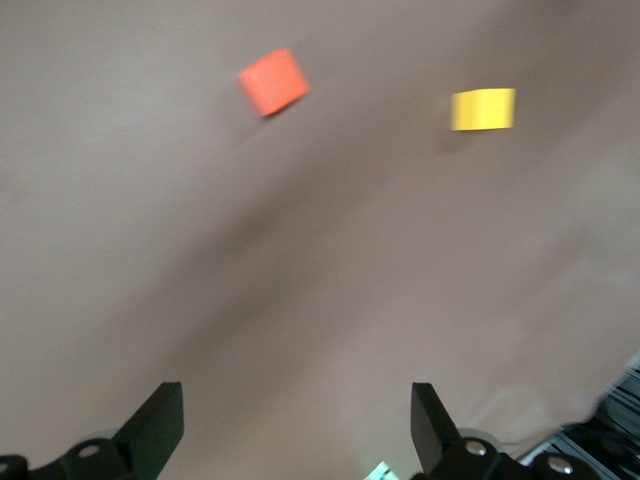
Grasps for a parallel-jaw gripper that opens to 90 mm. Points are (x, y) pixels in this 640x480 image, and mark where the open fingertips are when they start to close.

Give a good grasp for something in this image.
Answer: [[471, 145], [479, 75]]

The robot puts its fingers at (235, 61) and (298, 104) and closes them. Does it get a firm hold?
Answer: Yes

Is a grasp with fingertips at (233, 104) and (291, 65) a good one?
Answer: Yes

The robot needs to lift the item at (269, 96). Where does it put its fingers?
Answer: [[244, 62], [291, 108]]

